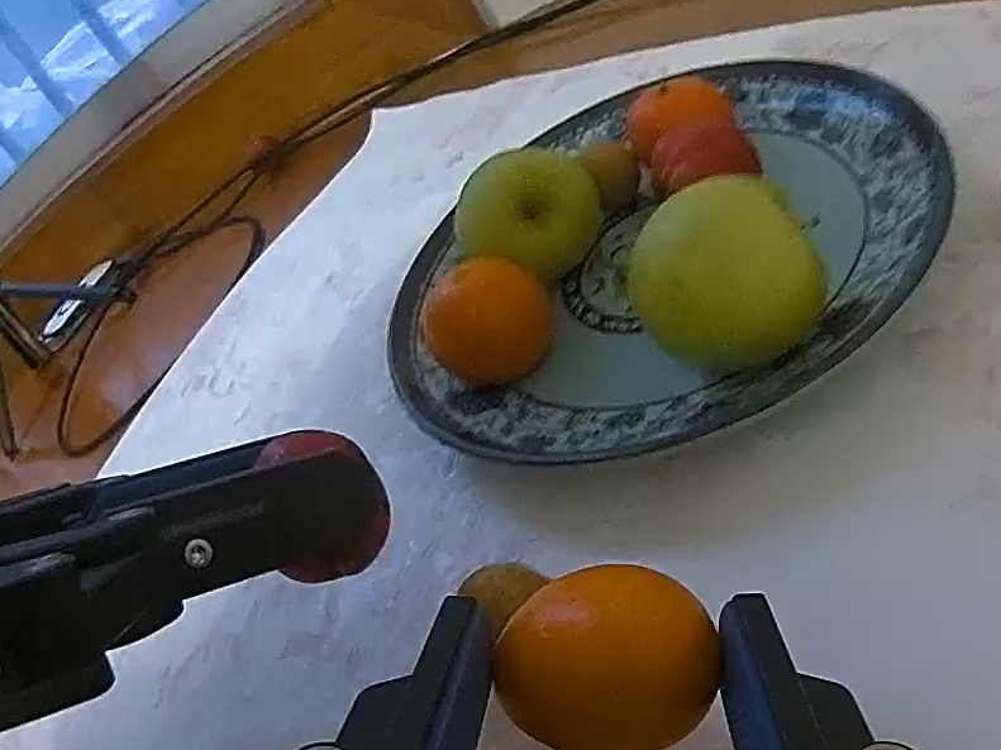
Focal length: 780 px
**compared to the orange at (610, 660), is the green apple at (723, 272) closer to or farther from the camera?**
Farther.

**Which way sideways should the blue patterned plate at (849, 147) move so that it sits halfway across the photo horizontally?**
Left.

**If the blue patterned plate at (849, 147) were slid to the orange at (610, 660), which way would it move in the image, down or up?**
Down.

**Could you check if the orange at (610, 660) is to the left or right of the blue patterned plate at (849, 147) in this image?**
Left.

